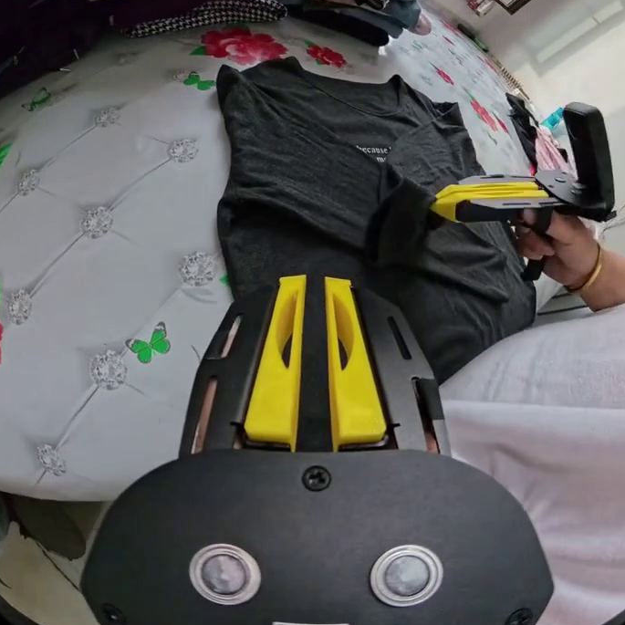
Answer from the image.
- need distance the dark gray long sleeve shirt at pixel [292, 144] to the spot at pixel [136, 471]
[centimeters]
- 45 cm
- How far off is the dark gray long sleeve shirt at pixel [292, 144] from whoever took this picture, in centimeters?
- 32 cm
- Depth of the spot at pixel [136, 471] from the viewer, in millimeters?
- 207 mm
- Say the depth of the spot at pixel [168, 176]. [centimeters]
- 26 cm
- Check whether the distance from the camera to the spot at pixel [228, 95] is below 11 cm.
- no
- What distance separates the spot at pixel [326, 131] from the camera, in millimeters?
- 339 mm
